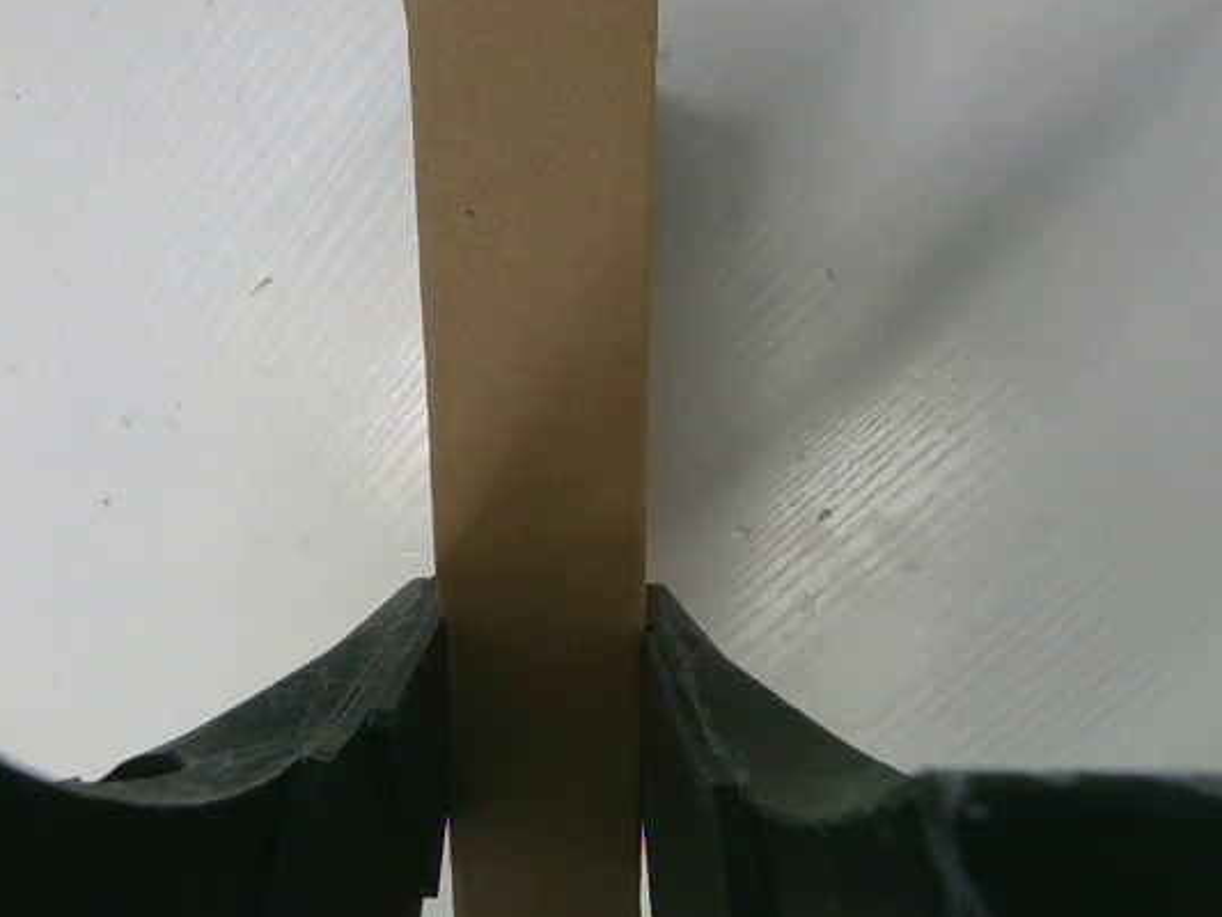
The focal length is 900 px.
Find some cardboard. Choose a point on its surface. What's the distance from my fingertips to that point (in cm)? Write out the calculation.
Where the fingertips would meet: pixel (548, 594), depth ≈ 15.0 cm
Cardboard: pixel (533, 30), depth ≈ 10.1 cm
Ahead = object depth - fingertip depth = 10.1 - 15.0 = -4.9 cm
Right of the fingertips ≈ 0.0 cm
Down from the fingertips ≈ -6.9 cm
Straight-line distance = √(ahead² + right² + down²) = √((-4.9)² + 0.0² + (-6.9)²) = 8.5 cm
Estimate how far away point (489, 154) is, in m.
0.106
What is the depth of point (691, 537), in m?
0.252
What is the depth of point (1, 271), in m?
0.267
